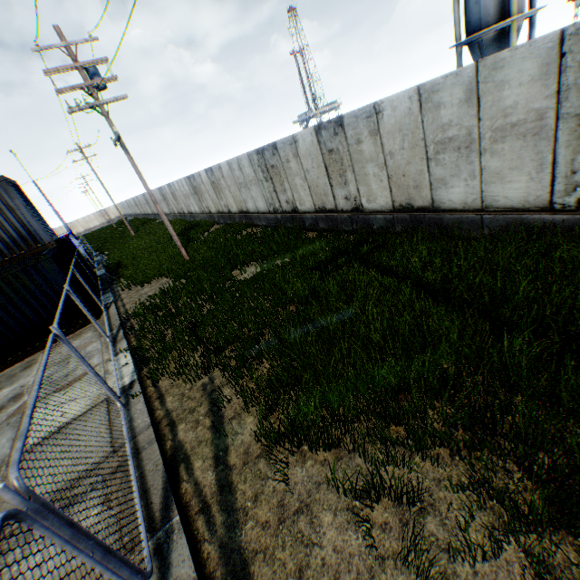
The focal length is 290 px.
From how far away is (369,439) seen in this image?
12.0ft

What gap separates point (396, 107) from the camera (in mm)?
7020

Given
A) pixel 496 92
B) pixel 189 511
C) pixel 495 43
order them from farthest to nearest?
pixel 495 43
pixel 496 92
pixel 189 511

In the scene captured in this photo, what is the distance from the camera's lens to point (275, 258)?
35.7 ft

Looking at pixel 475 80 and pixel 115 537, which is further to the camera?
pixel 475 80

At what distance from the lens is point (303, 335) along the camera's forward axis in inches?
228

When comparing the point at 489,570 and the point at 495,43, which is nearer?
the point at 489,570

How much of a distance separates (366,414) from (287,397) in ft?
4.52

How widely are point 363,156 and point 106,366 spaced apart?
30.9 feet

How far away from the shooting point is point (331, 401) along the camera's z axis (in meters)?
4.27

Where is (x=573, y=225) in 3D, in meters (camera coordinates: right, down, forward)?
(5.44, -1.24, 5.57)

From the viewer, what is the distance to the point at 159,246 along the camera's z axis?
63.8 ft

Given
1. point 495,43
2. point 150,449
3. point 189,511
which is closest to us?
point 189,511

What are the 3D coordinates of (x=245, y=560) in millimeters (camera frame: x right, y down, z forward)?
(-507, 3057, 3277)

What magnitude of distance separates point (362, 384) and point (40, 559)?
16.3 ft

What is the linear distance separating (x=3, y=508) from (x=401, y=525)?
642 cm

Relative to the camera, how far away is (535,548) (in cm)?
261

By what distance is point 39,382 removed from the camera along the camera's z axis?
137 inches

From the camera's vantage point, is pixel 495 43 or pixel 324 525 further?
pixel 495 43

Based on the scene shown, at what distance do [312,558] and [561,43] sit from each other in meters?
7.96

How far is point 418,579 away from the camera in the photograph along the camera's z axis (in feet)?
8.84

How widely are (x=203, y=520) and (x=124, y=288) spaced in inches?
549

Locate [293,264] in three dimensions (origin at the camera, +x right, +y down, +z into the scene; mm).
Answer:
(102, -831, 9328)
